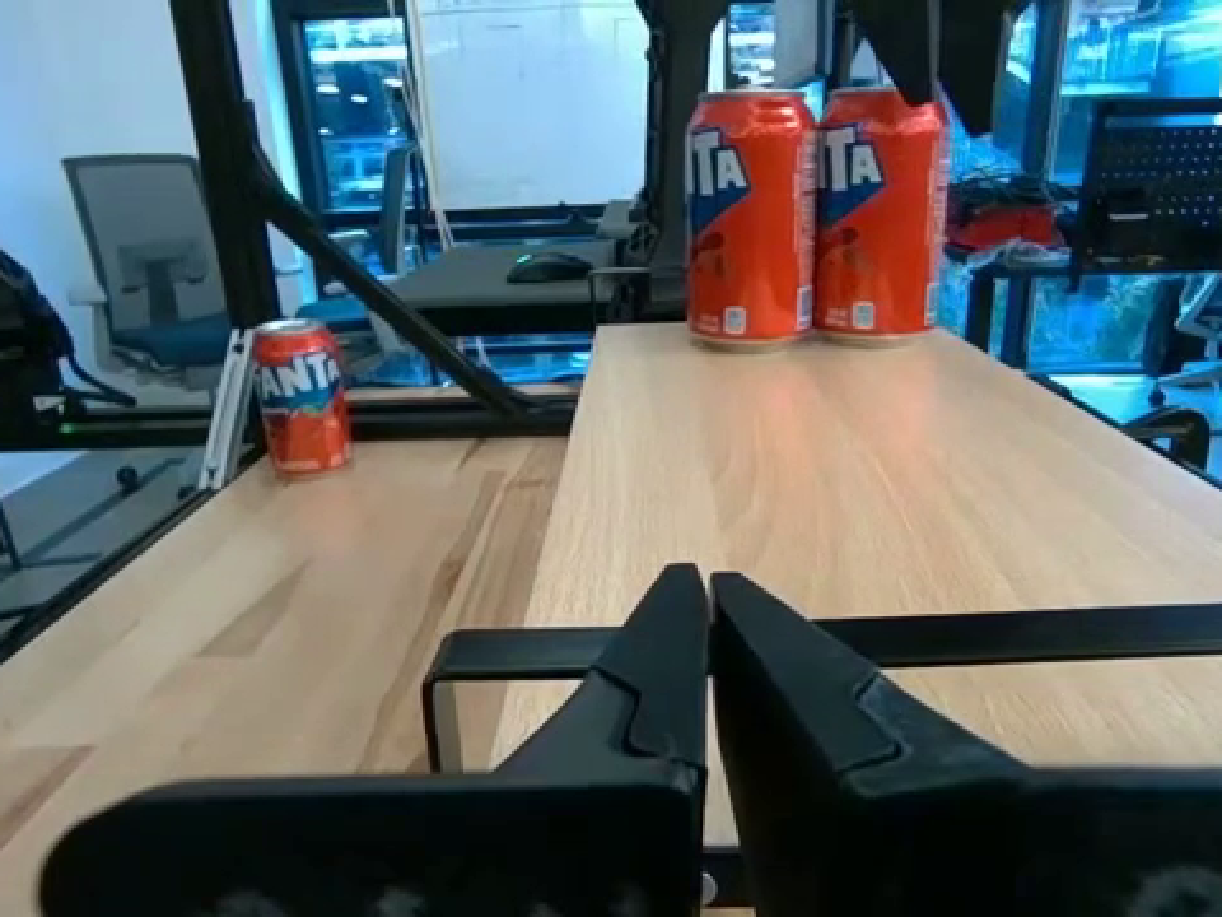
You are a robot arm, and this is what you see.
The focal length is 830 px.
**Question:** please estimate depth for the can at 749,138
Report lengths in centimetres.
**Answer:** 39.0 centimetres

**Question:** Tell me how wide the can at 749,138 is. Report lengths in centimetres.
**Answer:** 6.0 centimetres

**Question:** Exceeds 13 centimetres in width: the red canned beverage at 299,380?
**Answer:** no

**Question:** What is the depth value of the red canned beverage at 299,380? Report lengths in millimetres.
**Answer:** 671 millimetres

